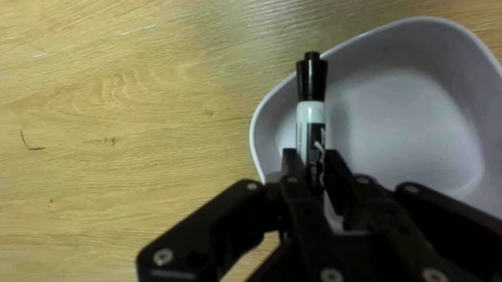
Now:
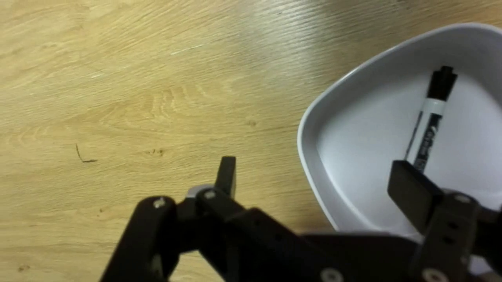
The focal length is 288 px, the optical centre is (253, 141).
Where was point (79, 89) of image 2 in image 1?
[21, 70]
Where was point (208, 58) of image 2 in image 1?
[161, 40]
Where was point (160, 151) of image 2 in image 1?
[113, 140]
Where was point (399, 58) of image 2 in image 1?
[356, 50]
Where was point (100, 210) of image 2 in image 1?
[50, 200]
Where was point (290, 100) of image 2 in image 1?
[249, 89]
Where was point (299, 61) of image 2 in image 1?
[257, 48]
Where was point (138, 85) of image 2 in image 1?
[85, 68]
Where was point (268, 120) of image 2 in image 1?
[225, 110]
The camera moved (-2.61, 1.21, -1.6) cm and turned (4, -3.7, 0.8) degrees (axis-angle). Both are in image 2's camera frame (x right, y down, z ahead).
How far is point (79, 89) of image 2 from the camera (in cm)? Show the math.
Same point in image 1: (21, 70)
Lens distortion: small
Without the rotation = (21, 70) rotated by (-4, 3.7, -0.8) degrees = (52, 97)
Parallax in x = 52 - 79 = -27 px
Pixels from centre = 52 - 253 = -201 px
Depth = (focal length × move right - pixels from centre × move ahead) / parallax = (288 × (-2.61) - (-201) × (-1.6)) / (-27) = (-751.68 - 321.6) / (-27) = -1073.28 / (-27) = 39.8 cm
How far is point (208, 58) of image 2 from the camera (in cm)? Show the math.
Same point in image 1: (161, 40)
Lens distortion: small
Without the rotation = (161, 40) rotated by (-4, 3.7, -0.8) degrees = (182, 65)
Parallax in x = 182 - 208 = -26 px
Pixels from centre = 182 - 253 = -71 px
Depth = (focal length × move right - pixels from centre × move ahead) / parallax = (288 × (-2.61) - (-71) × (-1.6)) / (-26) = (-751.68 - 113.6) / (-26) = -865.28 / (-26) = 33.3 cm
